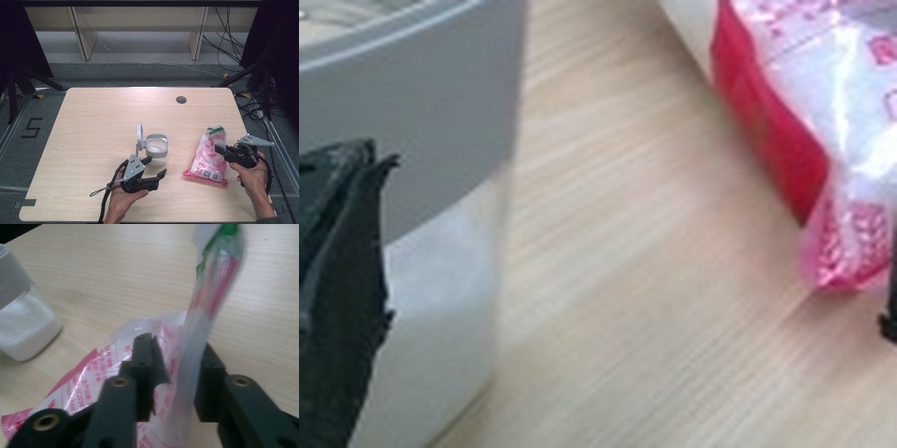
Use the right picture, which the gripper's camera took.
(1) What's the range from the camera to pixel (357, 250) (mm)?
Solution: approximately 90 mm
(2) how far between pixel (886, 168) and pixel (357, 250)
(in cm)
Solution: approximately 16.7 cm
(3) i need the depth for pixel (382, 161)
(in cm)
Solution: approximately 11.6 cm
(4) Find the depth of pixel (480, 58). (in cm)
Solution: approximately 12.5 cm
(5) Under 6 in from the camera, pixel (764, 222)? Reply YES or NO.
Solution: NO
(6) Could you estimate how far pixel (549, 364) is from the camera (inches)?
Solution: approximately 8.0 in
